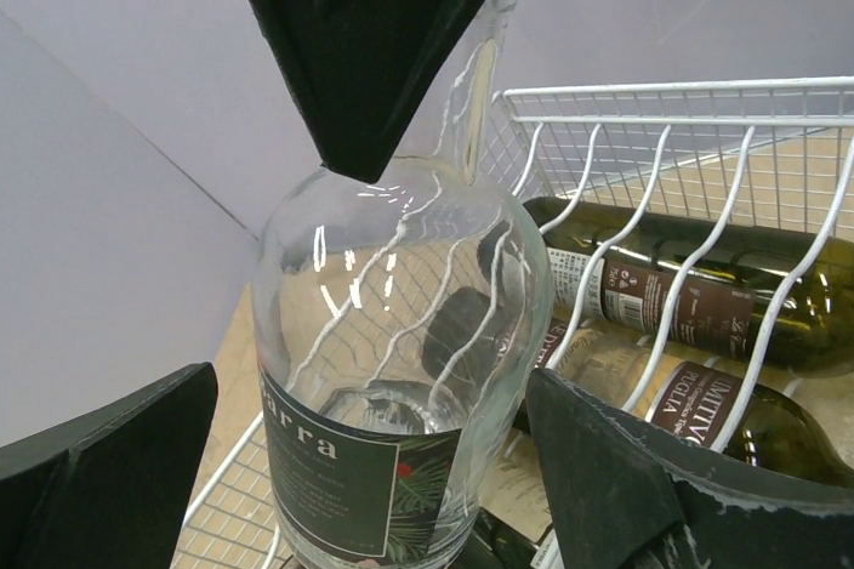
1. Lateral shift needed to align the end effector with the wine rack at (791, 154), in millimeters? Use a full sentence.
Seen from the wrist camera, the wine rack at (791, 154) is offset from the fingertips by 207 millimeters to the right.
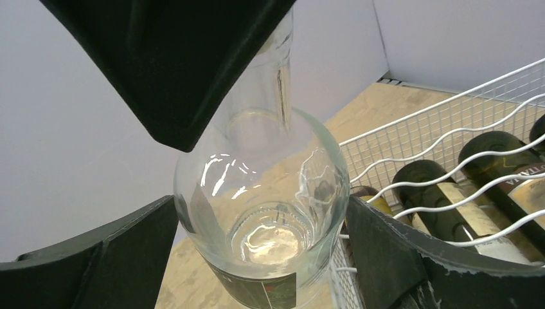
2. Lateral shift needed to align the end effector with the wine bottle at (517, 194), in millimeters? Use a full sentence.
Seen from the wrist camera, the wine bottle at (517, 194) is offset from the fingertips by 261 millimeters to the right.
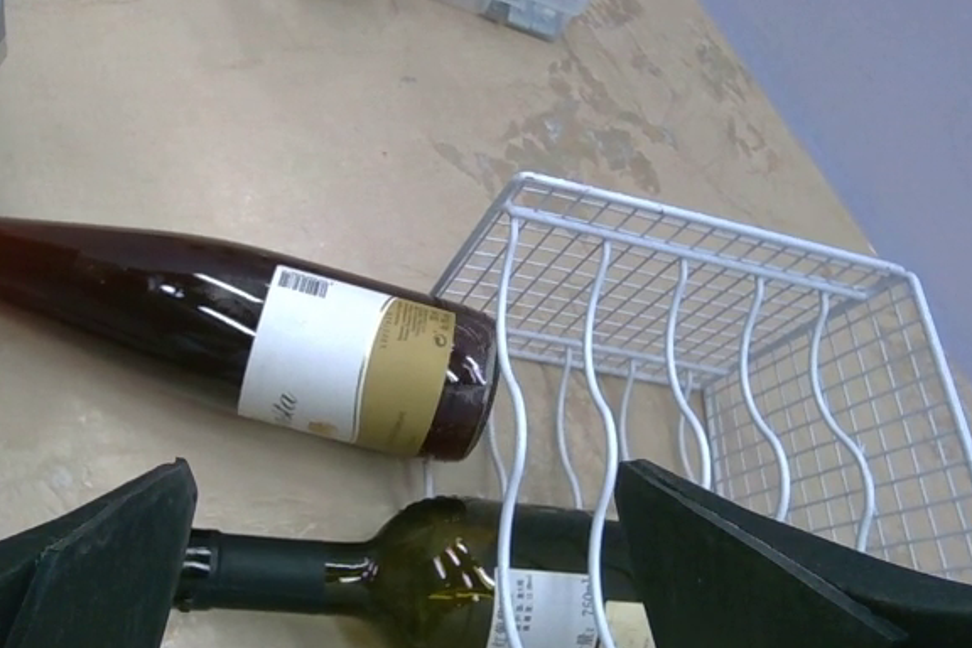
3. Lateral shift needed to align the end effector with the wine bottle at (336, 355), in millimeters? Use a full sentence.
Seen from the wrist camera, the wine bottle at (336, 355) is offset from the fingertips by 29 millimeters to the left.
